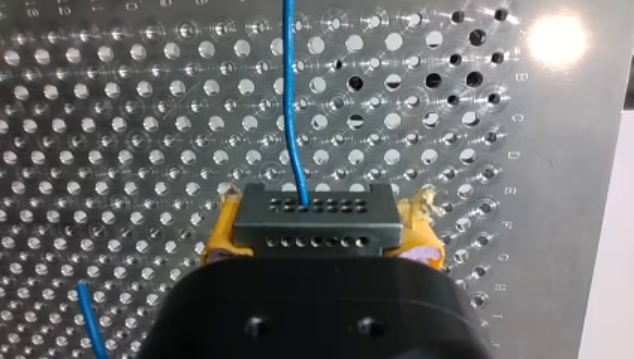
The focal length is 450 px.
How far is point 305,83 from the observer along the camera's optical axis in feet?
0.798

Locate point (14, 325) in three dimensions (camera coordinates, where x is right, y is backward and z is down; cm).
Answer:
(-22.6, -33.5, 10.5)

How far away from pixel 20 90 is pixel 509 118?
0.924 ft

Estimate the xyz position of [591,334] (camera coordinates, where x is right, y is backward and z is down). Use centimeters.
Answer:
(16.6, -26.9, 9.0)

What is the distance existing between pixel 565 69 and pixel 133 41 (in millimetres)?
228

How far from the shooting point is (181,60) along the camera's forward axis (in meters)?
0.250

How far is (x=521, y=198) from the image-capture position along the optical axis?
246mm

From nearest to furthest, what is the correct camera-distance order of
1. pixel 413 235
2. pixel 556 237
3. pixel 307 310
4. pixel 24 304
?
pixel 307 310
pixel 413 235
pixel 556 237
pixel 24 304

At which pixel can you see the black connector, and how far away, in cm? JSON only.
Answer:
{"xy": [314, 225], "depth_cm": 12.1}

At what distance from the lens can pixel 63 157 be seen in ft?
0.930

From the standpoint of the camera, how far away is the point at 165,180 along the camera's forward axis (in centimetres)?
27.6

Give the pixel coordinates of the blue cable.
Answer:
[289, 103]

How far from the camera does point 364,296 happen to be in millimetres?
77

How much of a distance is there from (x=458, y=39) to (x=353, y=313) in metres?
0.190

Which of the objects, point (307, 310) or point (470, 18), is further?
point (470, 18)

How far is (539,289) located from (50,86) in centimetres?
31.2

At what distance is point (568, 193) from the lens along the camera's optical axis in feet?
0.792

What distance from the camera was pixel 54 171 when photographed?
28.8 centimetres

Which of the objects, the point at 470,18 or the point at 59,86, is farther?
the point at 59,86
